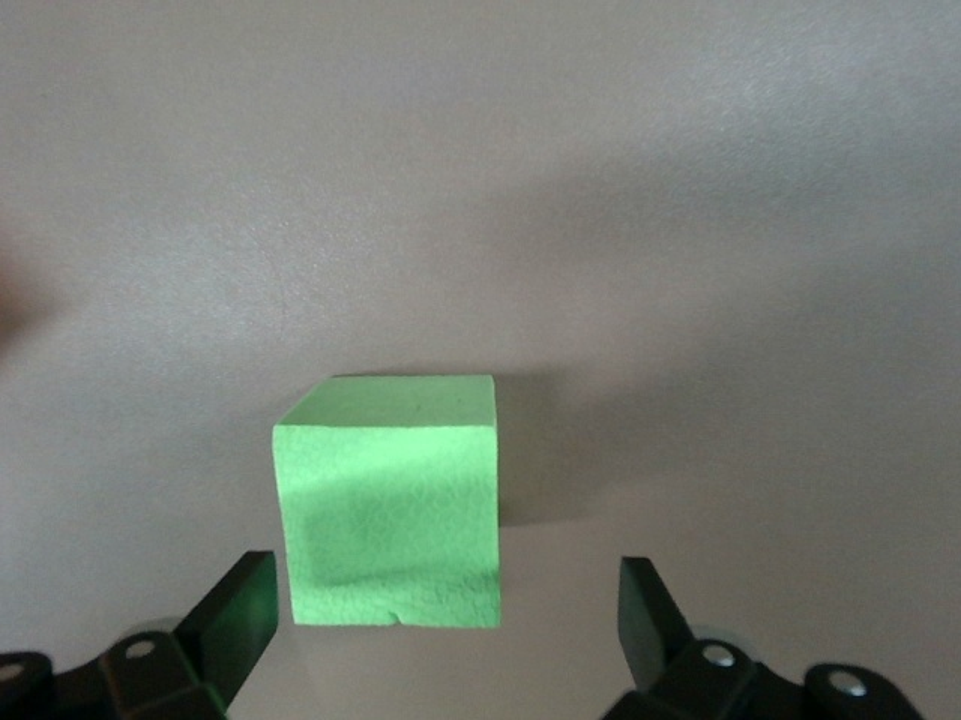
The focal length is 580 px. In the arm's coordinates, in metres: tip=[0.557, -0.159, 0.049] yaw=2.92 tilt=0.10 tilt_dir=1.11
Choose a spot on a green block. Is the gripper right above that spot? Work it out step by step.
Green block: at (392, 504)
Going straight down, the gripper lands at: (448, 586)
Error right in the picture: about -0.013 m
Error up in the picture: about 0.026 m
Picture right, in the arm's axes = (cos(yaw), sin(yaw)) = (cos(2.92), sin(2.92)) = (-0.976, 0.220)
Picture up, in the arm's axes = (-sin(yaw), cos(yaw)) = (-0.220, -0.976)
Move = error right * picture right + error up * picture up = -0.013 * (-0.976, 0.220) + 0.026 * (-0.220, -0.976) = (0.007, -0.028) m
New position = tip + move = (0.557, -0.159) + (0.007, -0.028) = (0.564, -0.187) m
Distance to move = sqrt(0.007^2 + (-0.028)^2) = 0.029 m
Lined up (within 0.02 m)? 0.029 >= 0.02, so no
